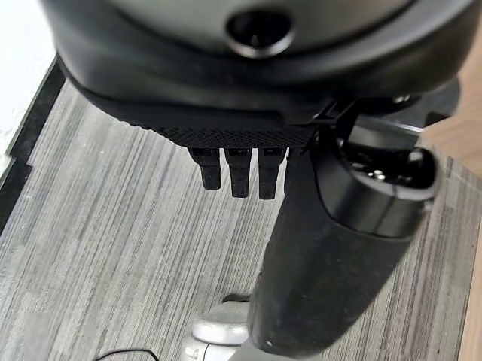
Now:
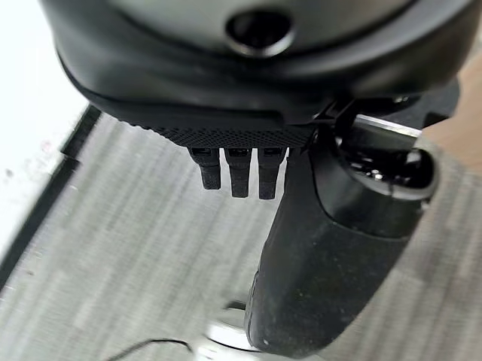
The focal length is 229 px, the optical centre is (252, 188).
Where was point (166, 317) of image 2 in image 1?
[159, 322]
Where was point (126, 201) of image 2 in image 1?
[96, 206]
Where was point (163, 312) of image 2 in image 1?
[155, 318]
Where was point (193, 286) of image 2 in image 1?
[185, 286]
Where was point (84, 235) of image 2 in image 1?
[50, 249]
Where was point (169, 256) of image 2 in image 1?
[154, 259]
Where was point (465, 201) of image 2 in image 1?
hidden
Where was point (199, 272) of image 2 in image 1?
[190, 271]
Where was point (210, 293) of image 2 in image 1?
[204, 290]
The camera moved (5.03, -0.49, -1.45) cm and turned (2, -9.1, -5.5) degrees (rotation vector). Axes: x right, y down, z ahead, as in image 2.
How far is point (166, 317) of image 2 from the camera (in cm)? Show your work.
Match in image 1: (159, 322)
Lens distortion: small
Without the rotation = (159, 322) rotated by (-2, 9.1, 5.5) degrees = (186, 318)
Parallax in x = 186 − 166 = 20 px
Pixels from centre = 186 − 252 = -66 px
Depth = (focal length × move right − pixels from centre × move ahead) / parallax = (229 × 5.03 − (-66) × (-1.45)) / 20 = (1151.87 − 95.7) / 20 = 1056.17 / 20 = 52.8 cm
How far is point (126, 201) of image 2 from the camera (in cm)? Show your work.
Match in image 1: (96, 206)
Lens distortion: small
Without the rotation = (96, 206) rotated by (-2, 9.1, 5.5) degrees = (143, 200)
Parallax in x = 143 − 126 = 17 px
Pixels from centre = 143 − 252 = -109 px
Depth = (focal length × move right − pixels from centre × move ahead) / parallax = (229 × 5.03 − (-109) × (-1.45)) / 17 = (1151.87 − 158.05) / 17 = 993.82 / 17 = 58.5 cm
